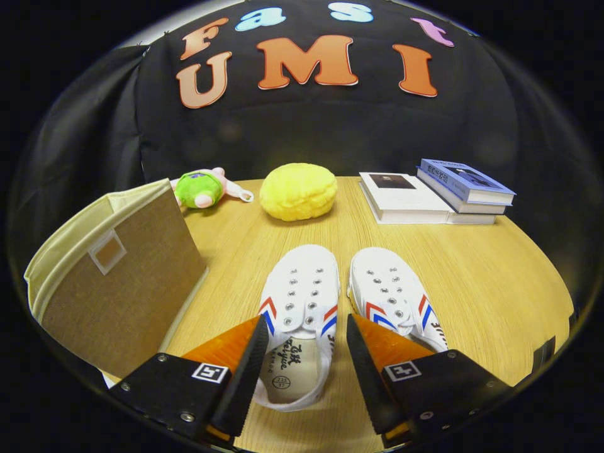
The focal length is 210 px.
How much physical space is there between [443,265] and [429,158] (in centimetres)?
59.8

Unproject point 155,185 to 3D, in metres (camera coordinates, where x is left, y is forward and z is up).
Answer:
(0.180, 0.203, 0.059)

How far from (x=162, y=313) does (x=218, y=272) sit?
0.434 ft

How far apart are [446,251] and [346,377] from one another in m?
0.276

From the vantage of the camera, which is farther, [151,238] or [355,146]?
[355,146]

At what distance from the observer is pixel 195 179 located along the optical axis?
1.533 feet

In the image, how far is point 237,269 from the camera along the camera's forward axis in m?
0.311

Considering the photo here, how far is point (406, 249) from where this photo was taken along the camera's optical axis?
0.310m

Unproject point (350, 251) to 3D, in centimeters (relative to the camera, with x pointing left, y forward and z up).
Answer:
(-7.9, 32.5, -4.6)

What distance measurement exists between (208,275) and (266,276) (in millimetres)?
100

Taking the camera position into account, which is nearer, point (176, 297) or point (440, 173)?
point (176, 297)

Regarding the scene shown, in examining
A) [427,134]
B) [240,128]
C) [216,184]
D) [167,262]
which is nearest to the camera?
[167,262]

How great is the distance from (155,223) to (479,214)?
569 mm

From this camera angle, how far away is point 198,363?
6.5 cm

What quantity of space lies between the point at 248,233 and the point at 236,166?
0.523 metres

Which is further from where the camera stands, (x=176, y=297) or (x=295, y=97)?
(x=295, y=97)

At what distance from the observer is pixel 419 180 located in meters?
0.516

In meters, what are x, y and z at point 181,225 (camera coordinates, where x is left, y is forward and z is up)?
(0.161, 0.244, 0.003)

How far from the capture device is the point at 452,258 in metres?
0.269

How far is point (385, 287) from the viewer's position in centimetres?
19.2

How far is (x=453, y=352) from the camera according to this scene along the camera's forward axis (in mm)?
60

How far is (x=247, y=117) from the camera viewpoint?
0.673 meters

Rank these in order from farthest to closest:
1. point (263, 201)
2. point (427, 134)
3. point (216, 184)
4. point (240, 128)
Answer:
point (240, 128), point (427, 134), point (216, 184), point (263, 201)
